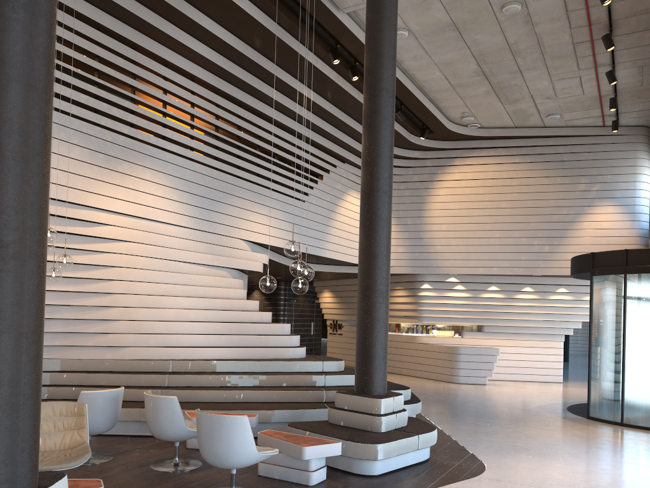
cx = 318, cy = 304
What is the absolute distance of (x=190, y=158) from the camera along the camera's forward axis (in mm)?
8730

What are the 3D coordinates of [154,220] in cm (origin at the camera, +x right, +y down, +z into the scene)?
(-239, -122, 815)

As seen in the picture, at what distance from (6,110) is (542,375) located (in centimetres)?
1454

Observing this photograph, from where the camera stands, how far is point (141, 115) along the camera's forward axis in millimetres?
7917

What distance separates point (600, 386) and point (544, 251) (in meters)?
4.97

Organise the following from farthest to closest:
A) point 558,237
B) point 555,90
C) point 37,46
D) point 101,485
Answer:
point 558,237
point 555,90
point 101,485
point 37,46

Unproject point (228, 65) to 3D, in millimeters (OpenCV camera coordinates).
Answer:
(-1426, -3779, 8840)

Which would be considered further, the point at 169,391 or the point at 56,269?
the point at 169,391

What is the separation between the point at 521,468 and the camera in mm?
6076

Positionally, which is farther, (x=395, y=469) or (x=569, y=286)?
(x=569, y=286)

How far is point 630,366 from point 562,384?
6.01 meters

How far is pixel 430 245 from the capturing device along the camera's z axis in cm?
1416

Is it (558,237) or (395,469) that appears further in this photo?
(558,237)

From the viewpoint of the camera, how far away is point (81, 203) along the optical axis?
699 centimetres

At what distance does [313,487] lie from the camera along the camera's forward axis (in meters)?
5.22

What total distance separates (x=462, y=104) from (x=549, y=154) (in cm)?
293

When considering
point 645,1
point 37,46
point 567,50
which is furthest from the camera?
point 567,50

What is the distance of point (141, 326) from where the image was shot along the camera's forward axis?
7733mm

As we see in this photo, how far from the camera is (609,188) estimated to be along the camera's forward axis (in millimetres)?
12937

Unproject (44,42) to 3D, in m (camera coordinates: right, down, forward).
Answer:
(-1.31, -1.25, 2.67)

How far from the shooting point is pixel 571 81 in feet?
34.7

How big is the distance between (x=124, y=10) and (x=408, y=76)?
17.8 feet

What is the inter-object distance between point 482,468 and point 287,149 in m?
7.42
